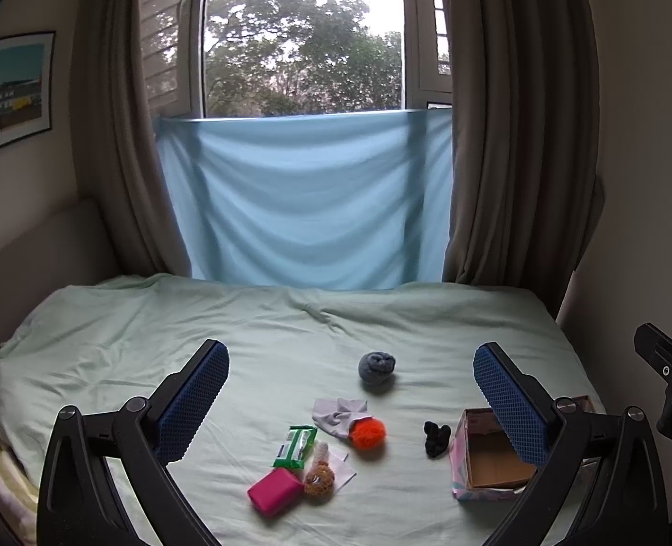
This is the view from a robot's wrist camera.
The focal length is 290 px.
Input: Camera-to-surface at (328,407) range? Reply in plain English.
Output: The surface at (328,407) sits 63.4 centimetres from the camera.
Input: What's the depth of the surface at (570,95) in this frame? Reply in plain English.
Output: The depth of the surface at (570,95) is 59.2 centimetres.
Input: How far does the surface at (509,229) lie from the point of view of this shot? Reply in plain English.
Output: The distance between the lens and the surface at (509,229) is 87.2 centimetres.
